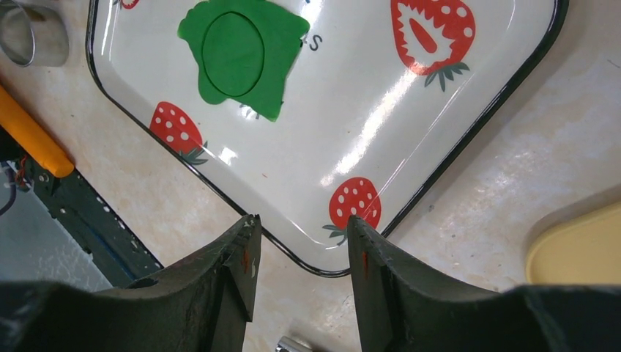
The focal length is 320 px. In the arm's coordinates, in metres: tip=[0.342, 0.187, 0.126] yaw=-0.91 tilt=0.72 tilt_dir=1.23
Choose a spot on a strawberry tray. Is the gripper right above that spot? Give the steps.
Strawberry tray: pixel (410, 66)
Where the gripper would land: (365, 170)
Error right in the picture ≈ 0.027 m
Error up in the picture ≈ 0.075 m
Picture right, in the arm's axes = (cos(yaw), sin(yaw)) = (cos(-0.91), sin(-0.91)) = (0.614, -0.790)
Picture up, in the arm's axes = (-sin(yaw), cos(yaw)) = (0.790, 0.614)
Move = error right · picture right + error up · picture up = 0.027 · (0.614, -0.790) + 0.075 · (0.790, 0.614) = (0.076, 0.025) m
Target = tip + move = (0.342, 0.187) + (0.076, 0.025) = (0.418, 0.212) m
Length of the move = √(0.076² + 0.025²) = 0.080 m
Lined up (within 0.02 m)? 0.080 ≥ 0.02, so no
